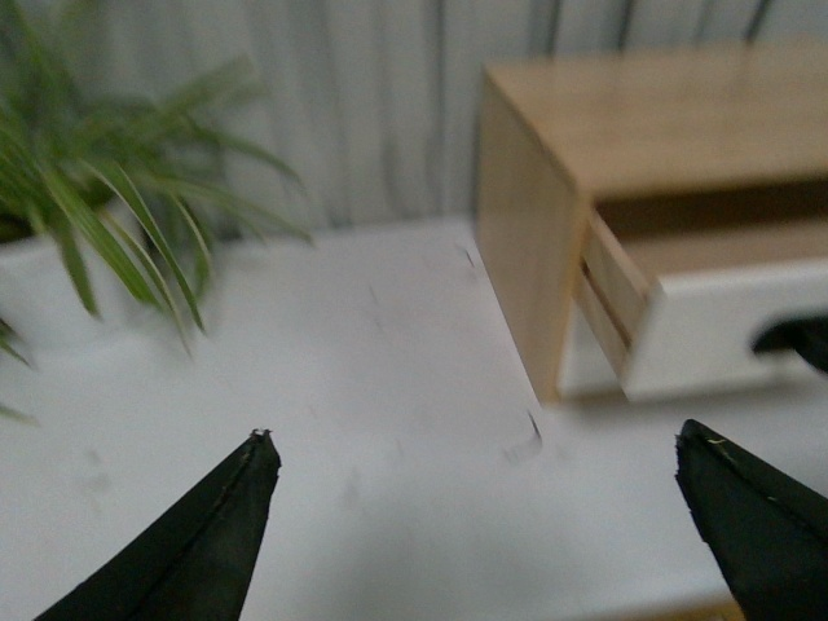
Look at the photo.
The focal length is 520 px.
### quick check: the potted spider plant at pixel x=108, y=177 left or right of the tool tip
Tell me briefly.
My answer: left.

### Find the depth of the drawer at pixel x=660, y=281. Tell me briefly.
The depth is 9.8 in.

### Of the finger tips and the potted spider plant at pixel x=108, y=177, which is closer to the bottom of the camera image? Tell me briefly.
The finger tips are nearer the bottom of the camera image than the potted spider plant at pixel x=108, y=177.

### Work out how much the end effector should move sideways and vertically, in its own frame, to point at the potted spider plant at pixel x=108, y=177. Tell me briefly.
You'd move 10.0 in to the left and 1.5 in down.

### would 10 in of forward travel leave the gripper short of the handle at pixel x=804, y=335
No.

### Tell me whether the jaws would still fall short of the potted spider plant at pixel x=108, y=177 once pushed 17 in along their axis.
No.

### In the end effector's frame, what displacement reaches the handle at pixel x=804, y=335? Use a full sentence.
Move 7.6 in to the right, 2.8 in down and 5.7 in forward.

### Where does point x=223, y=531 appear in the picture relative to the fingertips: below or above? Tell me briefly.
Point x=223, y=531 appears below the fingertips in the picture.

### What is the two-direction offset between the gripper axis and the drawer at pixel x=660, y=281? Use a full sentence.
The gripper should go 4.4 in to the right and 1.6 in down.

